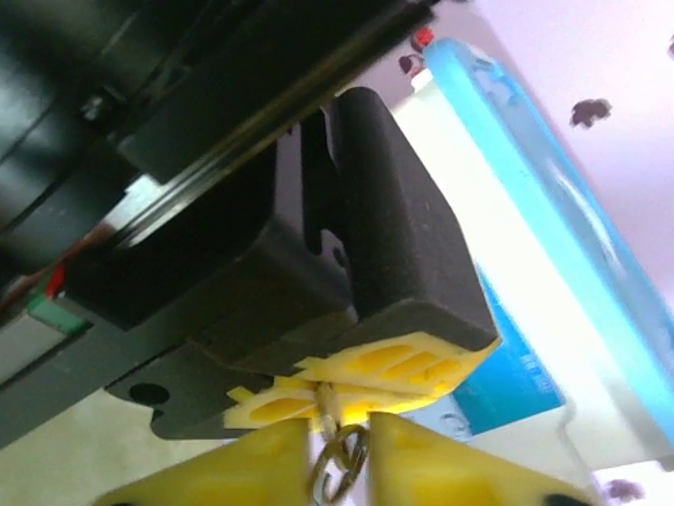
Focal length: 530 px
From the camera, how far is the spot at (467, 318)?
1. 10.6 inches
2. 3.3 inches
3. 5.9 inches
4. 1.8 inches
2
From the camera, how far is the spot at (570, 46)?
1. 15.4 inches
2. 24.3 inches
2
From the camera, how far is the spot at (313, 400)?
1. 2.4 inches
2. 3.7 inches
2
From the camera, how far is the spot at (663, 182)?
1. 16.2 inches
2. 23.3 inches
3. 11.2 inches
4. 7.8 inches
2
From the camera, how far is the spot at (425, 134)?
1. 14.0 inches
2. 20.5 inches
1
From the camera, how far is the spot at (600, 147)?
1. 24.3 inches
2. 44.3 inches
1
